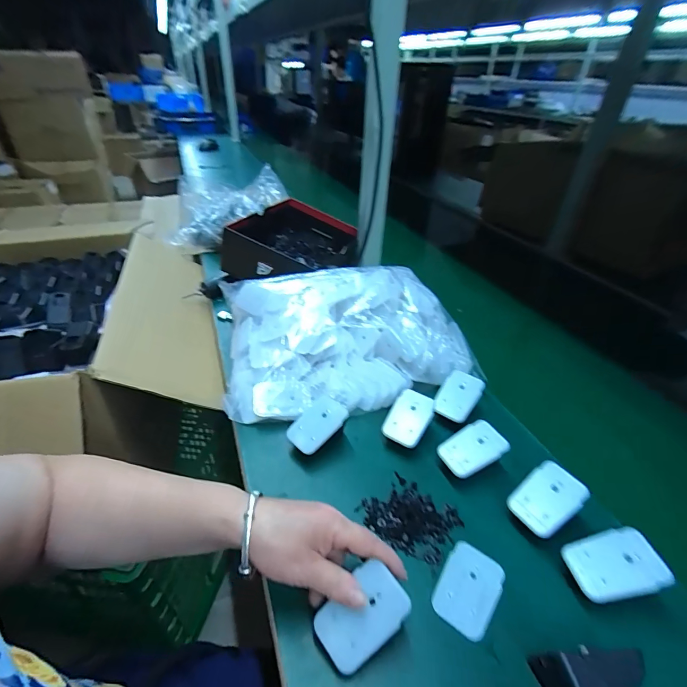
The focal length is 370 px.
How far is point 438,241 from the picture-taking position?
1.297 meters

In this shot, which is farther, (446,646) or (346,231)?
(346,231)

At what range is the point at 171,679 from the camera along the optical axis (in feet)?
1.179

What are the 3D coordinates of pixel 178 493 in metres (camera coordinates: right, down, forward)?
(-0.134, 0.122, 0.300)

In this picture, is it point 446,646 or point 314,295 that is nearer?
point 446,646

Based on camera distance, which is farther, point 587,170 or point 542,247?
point 542,247

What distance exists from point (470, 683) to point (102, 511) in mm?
311

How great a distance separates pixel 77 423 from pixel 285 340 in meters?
0.263

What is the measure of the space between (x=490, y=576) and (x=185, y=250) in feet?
2.819

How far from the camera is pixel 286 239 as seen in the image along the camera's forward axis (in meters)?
0.803

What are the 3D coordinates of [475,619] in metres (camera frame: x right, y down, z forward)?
(0.109, 0.228, 0.305)

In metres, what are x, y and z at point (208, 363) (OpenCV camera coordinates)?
(-0.327, 0.048, 0.897)

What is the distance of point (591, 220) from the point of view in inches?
34.15

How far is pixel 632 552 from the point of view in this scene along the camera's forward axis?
31.4 centimetres

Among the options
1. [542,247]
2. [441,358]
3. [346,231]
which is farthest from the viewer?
[542,247]

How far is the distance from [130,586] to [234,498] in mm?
556

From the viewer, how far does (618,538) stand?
32.5cm

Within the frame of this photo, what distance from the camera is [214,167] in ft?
5.569

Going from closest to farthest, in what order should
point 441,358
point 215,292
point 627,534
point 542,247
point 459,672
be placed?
point 459,672, point 627,534, point 441,358, point 215,292, point 542,247

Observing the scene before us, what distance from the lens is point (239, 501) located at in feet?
0.971

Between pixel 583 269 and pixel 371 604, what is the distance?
0.960m

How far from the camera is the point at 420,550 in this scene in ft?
1.138

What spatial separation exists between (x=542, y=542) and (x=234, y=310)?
498 millimetres
